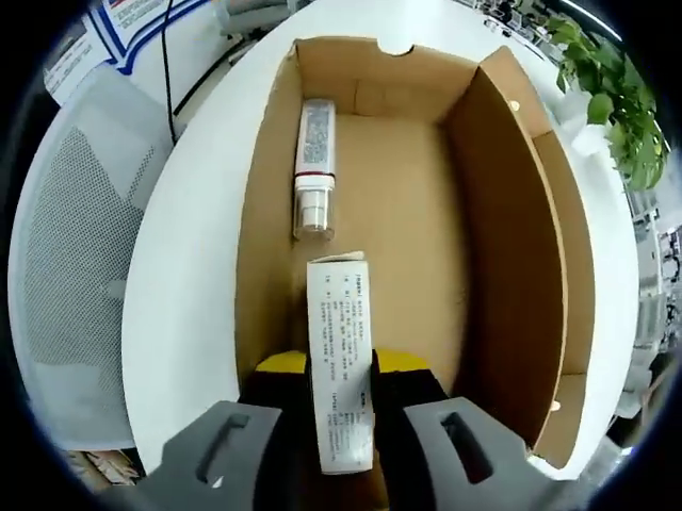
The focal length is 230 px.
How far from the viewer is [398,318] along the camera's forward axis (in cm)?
15.0

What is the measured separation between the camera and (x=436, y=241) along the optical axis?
164 millimetres

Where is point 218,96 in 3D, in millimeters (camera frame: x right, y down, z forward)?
(-152, -193, 198)

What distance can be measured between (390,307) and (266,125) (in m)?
0.14

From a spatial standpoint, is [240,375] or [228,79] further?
[228,79]

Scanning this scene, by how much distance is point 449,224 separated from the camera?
0.550ft

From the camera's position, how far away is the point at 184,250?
158mm

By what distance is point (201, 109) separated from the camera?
19.3 centimetres

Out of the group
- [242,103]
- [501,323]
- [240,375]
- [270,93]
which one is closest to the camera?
[240,375]

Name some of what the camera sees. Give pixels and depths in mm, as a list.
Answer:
- open box (512,213): 116 mm
- white carton (342,357): 90 mm

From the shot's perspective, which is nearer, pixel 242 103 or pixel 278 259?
pixel 278 259

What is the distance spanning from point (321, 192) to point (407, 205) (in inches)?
2.75

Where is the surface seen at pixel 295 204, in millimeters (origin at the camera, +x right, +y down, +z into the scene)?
(-31, -31, 147)

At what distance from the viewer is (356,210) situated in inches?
6.49

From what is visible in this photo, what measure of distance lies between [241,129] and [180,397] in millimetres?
264

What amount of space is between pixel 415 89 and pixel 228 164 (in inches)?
7.02

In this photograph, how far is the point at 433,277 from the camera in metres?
0.16

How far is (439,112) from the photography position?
171 mm
